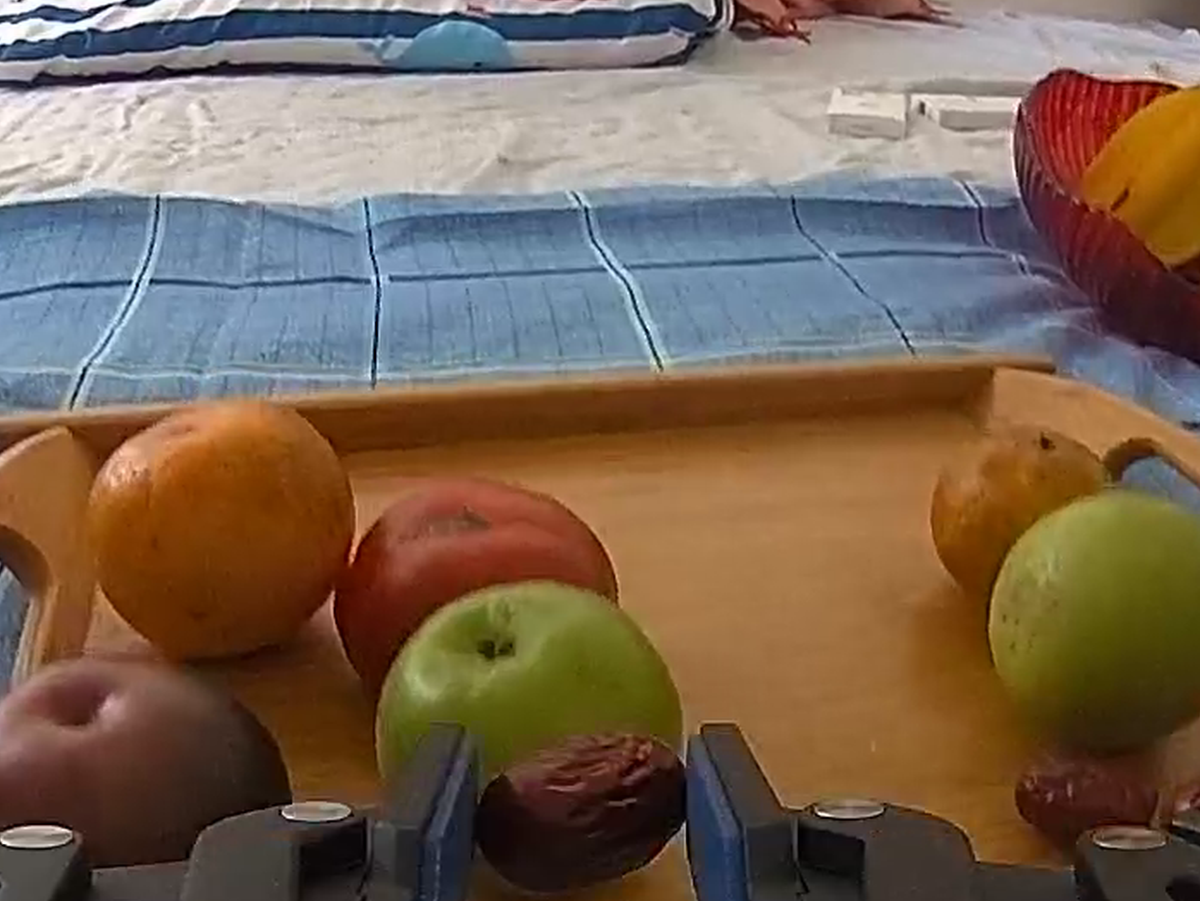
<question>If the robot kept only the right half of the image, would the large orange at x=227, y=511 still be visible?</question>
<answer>no</answer>
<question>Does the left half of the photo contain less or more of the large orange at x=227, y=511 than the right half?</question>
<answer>more</answer>
